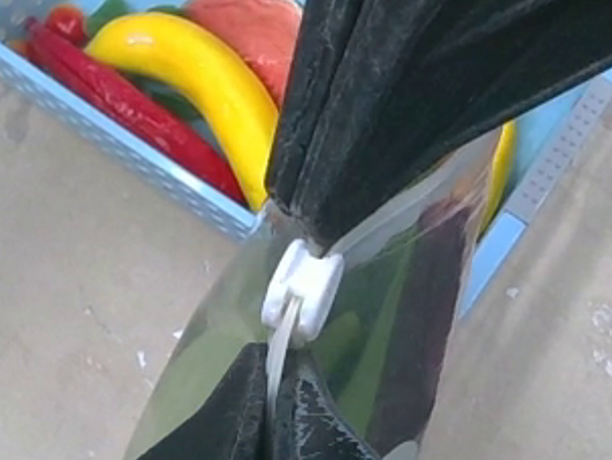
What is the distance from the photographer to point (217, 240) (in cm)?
40.3

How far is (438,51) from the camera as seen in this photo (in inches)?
4.72

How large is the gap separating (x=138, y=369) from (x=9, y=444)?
0.068 meters

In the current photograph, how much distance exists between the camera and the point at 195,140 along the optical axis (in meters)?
0.389

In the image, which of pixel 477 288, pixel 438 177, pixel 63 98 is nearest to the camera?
pixel 438 177

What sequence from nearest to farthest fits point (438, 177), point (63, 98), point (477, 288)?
1. point (438, 177)
2. point (477, 288)
3. point (63, 98)

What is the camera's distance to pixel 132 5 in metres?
0.454

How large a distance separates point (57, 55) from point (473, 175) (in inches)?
10.94

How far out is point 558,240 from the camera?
0.402 metres

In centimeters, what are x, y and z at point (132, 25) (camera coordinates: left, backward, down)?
(8.7, -39.6, -10.2)

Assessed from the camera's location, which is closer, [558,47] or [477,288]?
[558,47]

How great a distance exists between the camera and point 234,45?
0.414 meters

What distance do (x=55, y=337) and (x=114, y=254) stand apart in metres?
0.050

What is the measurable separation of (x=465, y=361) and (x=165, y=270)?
0.508ft

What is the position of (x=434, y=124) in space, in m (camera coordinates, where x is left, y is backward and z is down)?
(-0.022, -0.133, -0.018)

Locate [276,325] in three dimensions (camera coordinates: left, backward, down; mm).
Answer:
(5, -136, 16)

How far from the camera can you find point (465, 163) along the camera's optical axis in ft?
0.564

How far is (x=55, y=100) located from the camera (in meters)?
0.351

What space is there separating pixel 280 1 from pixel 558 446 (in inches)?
10.40

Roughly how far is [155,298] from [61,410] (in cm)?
6.8

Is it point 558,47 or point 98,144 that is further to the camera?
point 98,144

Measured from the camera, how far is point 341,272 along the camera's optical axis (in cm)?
14.1

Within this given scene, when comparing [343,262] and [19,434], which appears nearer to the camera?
[343,262]
